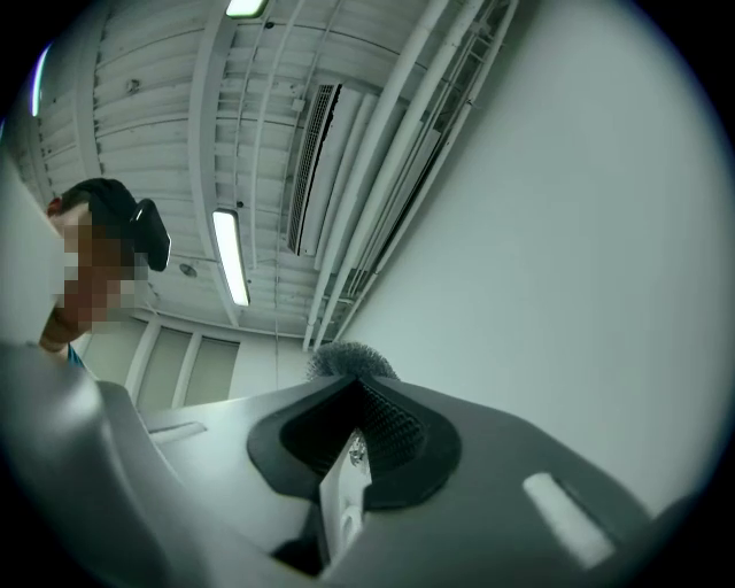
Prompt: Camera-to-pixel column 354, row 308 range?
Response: 1.87 metres

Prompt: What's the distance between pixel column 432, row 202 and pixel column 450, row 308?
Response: 0.70 metres

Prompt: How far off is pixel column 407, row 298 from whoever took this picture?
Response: 1.16 metres

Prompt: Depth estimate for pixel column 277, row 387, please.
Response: 2.18 metres

